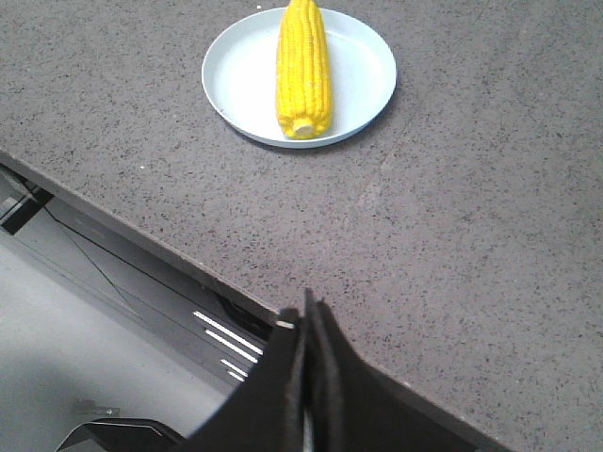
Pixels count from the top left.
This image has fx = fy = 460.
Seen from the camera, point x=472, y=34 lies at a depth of 19.6 inches.
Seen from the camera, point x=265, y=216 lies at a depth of 14.9 inches.
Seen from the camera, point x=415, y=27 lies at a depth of 19.8 inches.
